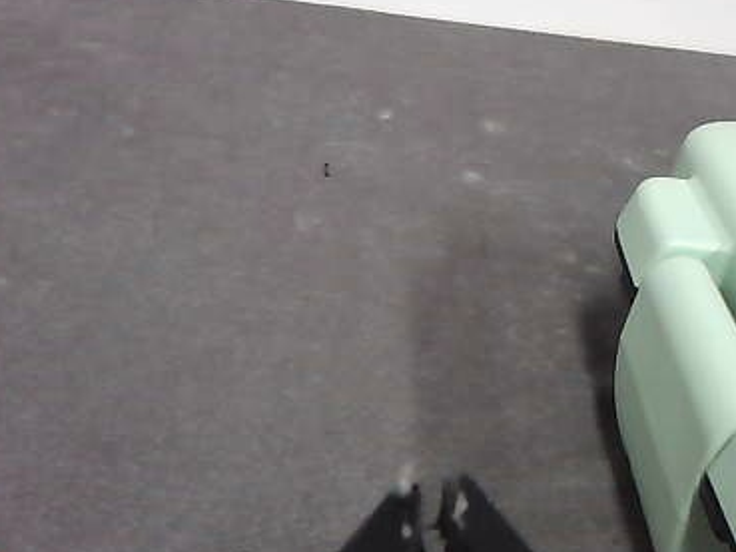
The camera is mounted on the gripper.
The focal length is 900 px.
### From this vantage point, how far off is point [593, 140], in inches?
20.8 inches or so.

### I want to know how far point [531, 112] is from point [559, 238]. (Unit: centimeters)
Looks like 15.4 centimeters.

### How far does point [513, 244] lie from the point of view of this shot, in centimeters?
Roughly 41.7 centimeters.

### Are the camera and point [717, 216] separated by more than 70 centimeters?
No.

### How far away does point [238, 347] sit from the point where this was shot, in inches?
Roughly 13.2 inches from the viewpoint.

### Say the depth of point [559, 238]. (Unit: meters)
Somewhere near 0.427 meters.

